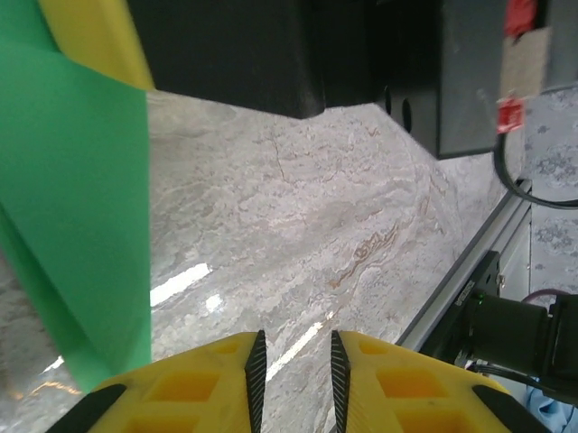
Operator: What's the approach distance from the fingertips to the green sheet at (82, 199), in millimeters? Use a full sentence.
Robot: Along the gripper's pointing direction, the green sheet at (82, 199) lies ahead of the fingertips by 21 millimeters.
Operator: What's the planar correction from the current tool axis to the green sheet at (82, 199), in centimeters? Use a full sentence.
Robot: In the gripper's frame, pointing the fingers straight at the green sheet at (82, 199) calls for a shift of 6.1 centimeters to the left and 3.4 centimeters up.
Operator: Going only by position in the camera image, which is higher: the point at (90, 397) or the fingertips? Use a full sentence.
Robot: In the camera image, the fingertips appear higher than the point at (90, 397).
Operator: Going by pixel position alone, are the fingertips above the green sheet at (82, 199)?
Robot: No.
